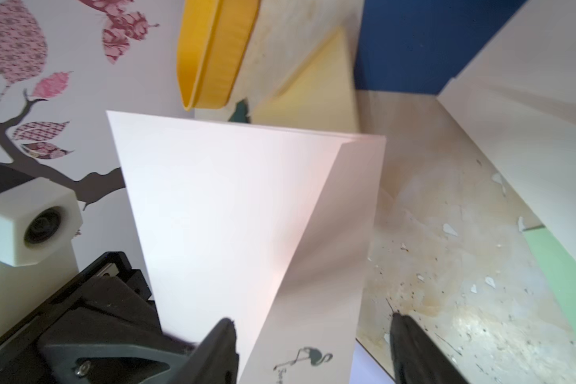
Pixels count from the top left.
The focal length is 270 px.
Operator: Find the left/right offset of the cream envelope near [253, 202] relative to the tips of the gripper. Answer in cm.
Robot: 2.5 centimetres to the left.
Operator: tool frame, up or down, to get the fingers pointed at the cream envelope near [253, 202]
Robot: Up.
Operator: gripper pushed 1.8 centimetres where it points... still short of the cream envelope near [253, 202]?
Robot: yes
